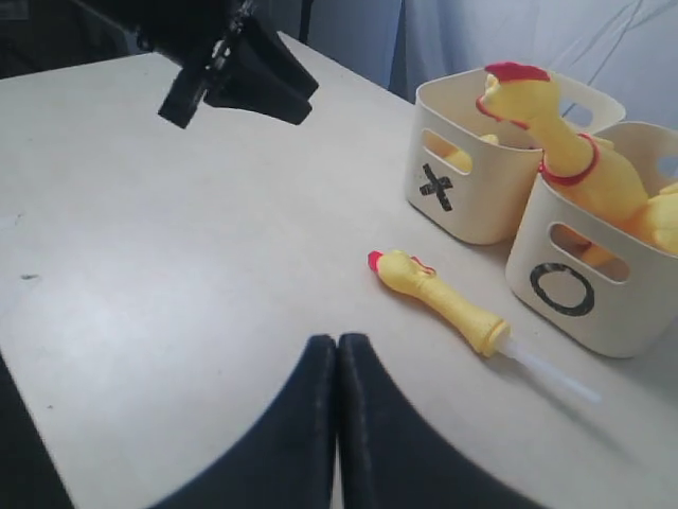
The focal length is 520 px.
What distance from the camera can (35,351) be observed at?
45.9 centimetres

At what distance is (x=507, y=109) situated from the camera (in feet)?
1.30

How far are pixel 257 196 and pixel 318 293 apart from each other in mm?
183

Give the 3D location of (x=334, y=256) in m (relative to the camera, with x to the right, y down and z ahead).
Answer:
(-0.004, 0.027, 0.594)

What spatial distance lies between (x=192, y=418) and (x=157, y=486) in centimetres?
5.6

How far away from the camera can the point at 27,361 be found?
45.1cm

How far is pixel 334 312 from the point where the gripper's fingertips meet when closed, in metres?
0.41

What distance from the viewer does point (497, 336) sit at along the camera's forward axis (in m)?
0.48

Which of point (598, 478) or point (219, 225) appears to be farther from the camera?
point (219, 225)

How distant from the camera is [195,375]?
0.46 metres

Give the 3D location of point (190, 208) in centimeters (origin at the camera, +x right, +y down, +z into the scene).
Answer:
(-17.9, -2.9, 63.6)

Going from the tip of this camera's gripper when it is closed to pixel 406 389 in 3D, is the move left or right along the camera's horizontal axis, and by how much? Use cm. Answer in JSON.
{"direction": "right", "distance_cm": 6.2}

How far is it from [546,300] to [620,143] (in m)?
0.22

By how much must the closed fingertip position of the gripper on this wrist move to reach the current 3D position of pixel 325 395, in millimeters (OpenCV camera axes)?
(-1, -4, -31)

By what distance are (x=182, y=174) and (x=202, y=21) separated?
1.406 feet

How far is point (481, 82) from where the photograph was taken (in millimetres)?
695

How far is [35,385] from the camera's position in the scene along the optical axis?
43.4cm

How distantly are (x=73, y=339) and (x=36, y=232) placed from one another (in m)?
0.17

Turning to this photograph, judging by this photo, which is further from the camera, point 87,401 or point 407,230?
point 407,230

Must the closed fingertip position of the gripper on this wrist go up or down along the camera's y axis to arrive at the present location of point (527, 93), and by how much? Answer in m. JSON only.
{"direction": "up", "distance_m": 0.133}

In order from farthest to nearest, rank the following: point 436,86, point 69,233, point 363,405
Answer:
1. point 436,86
2. point 69,233
3. point 363,405

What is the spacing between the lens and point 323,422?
8.0cm

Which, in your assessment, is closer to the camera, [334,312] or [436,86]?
[334,312]

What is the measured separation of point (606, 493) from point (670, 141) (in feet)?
1.35

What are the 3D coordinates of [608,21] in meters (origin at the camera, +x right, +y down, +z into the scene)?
(0.400, -0.310, 0.778)

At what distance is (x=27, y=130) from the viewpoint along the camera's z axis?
734 millimetres

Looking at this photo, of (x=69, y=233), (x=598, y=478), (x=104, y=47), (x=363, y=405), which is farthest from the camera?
(x=104, y=47)
